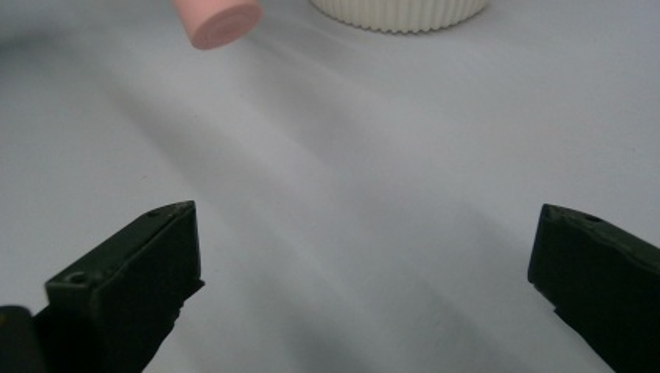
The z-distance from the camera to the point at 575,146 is 15.7 cm.
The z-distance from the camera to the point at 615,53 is 19.7 cm.
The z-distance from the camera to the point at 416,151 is 16.4 cm.
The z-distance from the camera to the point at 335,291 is 12.6 cm.
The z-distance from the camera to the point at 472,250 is 13.0 cm.
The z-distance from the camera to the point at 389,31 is 23.4 cm.
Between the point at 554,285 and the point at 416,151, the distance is 9.3 cm.
